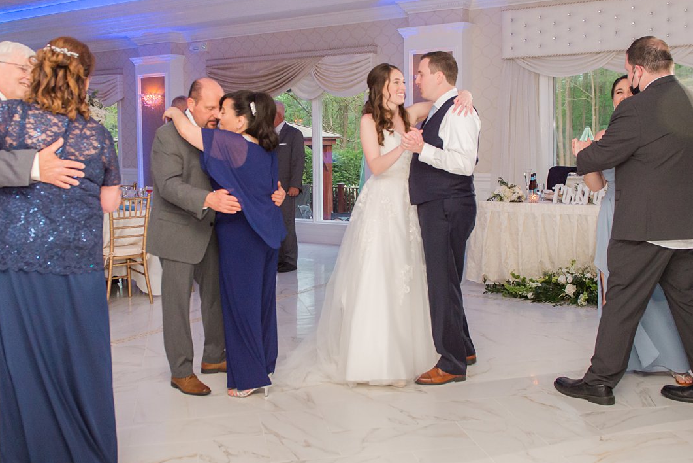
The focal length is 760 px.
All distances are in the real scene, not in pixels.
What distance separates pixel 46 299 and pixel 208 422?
4.16ft

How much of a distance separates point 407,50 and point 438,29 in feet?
1.50

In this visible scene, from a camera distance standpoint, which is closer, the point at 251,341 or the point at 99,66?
the point at 251,341

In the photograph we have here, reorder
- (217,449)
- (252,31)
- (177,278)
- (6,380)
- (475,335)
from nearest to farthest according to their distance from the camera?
(6,380), (217,449), (177,278), (475,335), (252,31)

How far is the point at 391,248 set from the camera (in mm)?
4160

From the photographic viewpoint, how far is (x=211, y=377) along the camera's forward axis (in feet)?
14.5

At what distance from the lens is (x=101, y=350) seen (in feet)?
9.40

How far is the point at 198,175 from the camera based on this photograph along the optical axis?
404 centimetres

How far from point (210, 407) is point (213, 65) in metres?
7.96

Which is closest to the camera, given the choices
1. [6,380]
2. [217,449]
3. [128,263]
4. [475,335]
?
[6,380]

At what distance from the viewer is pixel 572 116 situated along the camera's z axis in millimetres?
8893

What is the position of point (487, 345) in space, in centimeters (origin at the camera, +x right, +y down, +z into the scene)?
(94, 76, 511)

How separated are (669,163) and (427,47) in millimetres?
5735

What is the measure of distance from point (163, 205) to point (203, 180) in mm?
250

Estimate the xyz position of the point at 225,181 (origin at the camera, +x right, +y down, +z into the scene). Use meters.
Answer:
(-0.60, -0.25, 3.72)

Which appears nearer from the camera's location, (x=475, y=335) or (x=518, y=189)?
(x=475, y=335)

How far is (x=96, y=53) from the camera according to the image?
12416mm

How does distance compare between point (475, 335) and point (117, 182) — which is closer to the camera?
point (117, 182)

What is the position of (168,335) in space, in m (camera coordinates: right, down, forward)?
(-0.96, 0.55, 4.09)

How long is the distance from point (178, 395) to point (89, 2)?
8402 millimetres

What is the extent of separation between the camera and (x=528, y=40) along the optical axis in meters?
8.55

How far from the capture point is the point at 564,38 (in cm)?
835

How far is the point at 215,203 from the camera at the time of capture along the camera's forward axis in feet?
12.1
